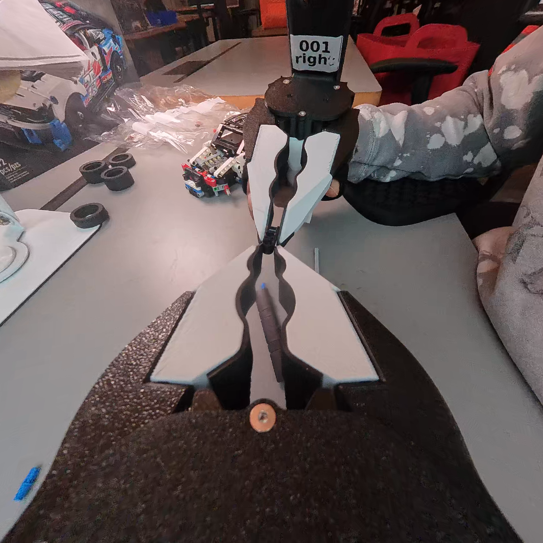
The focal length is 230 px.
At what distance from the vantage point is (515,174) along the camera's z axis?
94.5 cm

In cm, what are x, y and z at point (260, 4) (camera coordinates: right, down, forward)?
(-9.1, -228.1, 194.9)

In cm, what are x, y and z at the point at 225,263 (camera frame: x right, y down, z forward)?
(-5.3, -0.9, 26.6)

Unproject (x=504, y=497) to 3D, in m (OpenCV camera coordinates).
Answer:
(0.138, 0.133, 0.135)

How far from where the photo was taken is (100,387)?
6.2cm

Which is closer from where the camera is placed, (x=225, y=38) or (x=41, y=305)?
(x=41, y=305)

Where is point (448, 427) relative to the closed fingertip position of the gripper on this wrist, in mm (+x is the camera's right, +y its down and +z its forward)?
(42, 51, -99)

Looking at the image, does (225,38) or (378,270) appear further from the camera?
(225,38)

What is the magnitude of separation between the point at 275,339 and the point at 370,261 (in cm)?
14.0

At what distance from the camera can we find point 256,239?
28.8 centimetres

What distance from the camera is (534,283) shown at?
0.170 meters

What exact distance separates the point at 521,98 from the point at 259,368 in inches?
14.83

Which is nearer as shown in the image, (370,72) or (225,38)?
(370,72)

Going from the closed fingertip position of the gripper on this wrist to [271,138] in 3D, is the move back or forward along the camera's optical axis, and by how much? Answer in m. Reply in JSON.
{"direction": "forward", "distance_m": 0.028}

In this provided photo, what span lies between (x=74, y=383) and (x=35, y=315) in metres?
0.102

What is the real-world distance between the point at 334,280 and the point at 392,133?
7.49 inches

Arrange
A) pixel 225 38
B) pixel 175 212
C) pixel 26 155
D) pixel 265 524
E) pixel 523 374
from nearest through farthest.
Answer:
pixel 265 524, pixel 523 374, pixel 175 212, pixel 26 155, pixel 225 38

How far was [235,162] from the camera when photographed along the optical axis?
0.342 metres

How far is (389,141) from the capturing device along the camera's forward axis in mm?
269

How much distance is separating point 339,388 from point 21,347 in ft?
0.971

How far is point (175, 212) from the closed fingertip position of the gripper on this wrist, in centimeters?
24.1

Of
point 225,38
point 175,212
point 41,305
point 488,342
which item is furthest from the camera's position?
point 225,38

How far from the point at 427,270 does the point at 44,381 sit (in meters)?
0.372

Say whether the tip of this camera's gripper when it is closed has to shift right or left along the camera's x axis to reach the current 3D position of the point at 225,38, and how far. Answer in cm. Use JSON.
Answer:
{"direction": "left", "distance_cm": 47.7}

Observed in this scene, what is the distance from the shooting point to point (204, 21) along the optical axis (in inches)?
130.56

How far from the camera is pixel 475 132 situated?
276mm

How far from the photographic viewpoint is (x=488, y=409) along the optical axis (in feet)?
0.532
